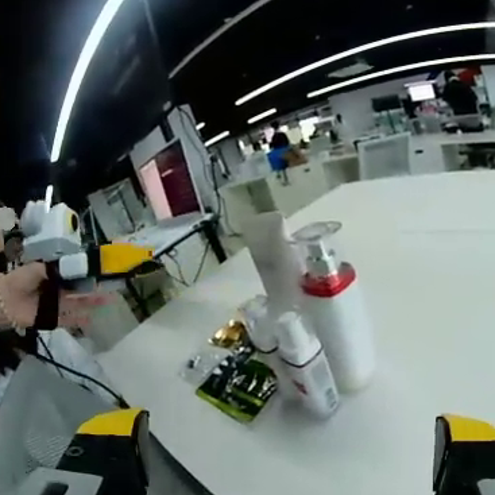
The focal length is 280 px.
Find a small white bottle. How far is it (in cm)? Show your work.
Pixel: (300, 350)
Endpoints: (287, 373), (326, 356)
Size in pixels = √((326 − 287)² + (373 − 356)²) = 43 px
True size ≈ 3.4 cm
Distance = focal length × true size / size in pixels = 280 × 3.4 / 43 = 22.1 cm
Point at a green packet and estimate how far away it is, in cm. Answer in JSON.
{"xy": [240, 386], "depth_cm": 32.4}
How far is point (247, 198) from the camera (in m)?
3.726
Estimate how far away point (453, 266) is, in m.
0.392
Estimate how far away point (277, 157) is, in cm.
319.6
